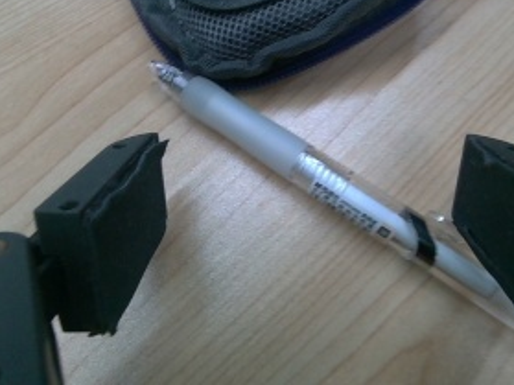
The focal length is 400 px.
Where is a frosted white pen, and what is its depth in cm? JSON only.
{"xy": [249, 129], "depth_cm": 11.3}
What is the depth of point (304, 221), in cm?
11.2
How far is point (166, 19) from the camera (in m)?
0.124
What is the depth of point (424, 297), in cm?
10.6
